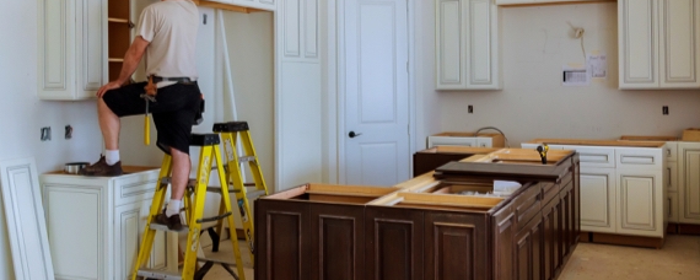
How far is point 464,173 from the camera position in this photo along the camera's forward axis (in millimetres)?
4378

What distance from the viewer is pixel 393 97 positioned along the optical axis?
705 centimetres

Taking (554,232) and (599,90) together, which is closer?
(554,232)

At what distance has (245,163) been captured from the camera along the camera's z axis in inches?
250

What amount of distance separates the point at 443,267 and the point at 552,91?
15.3 feet

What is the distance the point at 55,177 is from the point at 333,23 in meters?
3.06

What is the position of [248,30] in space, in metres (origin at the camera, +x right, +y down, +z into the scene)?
(-0.89, -0.96, 6.26)

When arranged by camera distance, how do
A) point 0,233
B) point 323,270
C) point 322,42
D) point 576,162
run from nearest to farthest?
point 323,270 → point 0,233 → point 576,162 → point 322,42

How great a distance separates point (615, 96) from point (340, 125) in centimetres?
275

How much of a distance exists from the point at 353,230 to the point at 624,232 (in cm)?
377

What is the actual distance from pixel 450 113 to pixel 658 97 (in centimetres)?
207

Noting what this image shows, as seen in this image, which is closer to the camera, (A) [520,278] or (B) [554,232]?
(A) [520,278]

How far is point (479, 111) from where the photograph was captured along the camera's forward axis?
7.66 metres

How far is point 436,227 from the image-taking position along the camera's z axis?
3123 mm

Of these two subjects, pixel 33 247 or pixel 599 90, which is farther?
pixel 599 90

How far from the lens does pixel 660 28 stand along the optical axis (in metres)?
6.55

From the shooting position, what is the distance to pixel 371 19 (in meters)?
6.91

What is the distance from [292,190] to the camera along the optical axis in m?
3.79

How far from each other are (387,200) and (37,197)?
236 cm

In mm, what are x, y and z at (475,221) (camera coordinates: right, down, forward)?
(532, 345, 3052)

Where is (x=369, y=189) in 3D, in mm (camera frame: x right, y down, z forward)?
(101, 265, 3835)

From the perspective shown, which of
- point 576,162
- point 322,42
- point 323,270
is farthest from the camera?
point 322,42

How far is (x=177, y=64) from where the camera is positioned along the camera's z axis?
13.8ft
